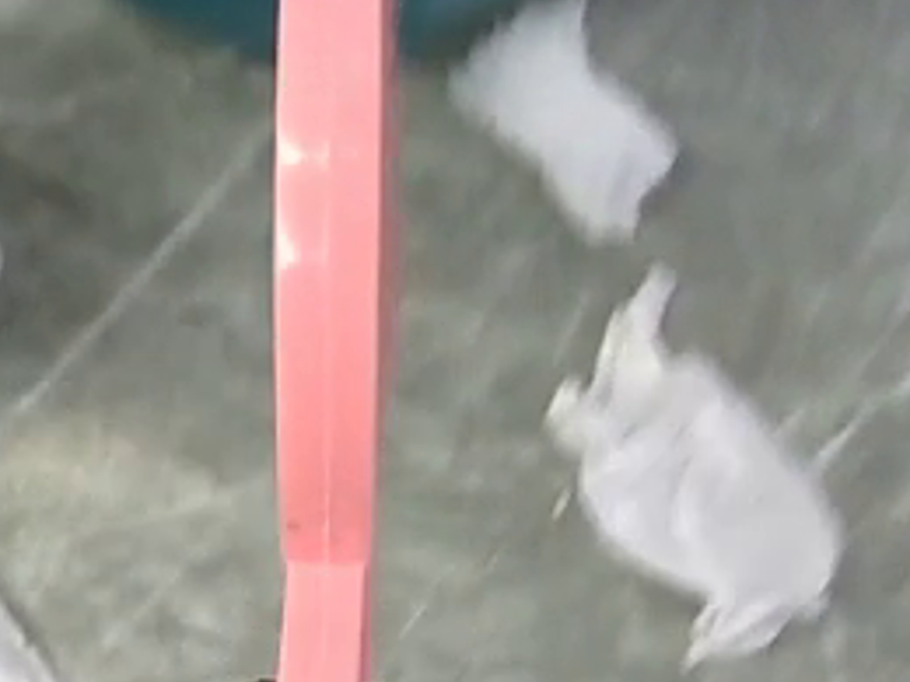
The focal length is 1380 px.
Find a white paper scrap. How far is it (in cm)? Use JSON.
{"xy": [698, 498], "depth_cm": 42.9}
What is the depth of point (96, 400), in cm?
45.1
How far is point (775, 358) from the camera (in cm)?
46.0
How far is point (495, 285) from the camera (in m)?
0.459
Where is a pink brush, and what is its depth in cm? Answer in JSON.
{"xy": [337, 5], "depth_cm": 12.9}
